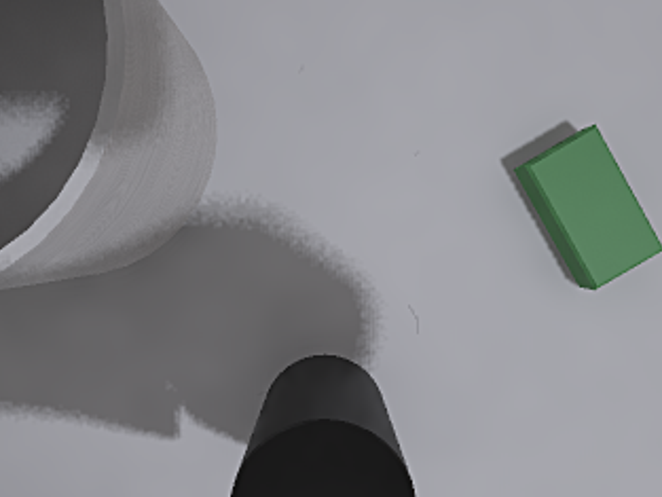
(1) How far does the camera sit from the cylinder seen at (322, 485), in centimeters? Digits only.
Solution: 13.7
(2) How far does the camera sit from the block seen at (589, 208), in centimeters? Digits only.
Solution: 19.9
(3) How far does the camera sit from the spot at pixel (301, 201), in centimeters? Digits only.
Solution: 21.3
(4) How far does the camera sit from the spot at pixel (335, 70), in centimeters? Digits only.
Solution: 21.2
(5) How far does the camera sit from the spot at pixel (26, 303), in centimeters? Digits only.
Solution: 21.3
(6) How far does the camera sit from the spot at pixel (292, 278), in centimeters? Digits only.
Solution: 21.3
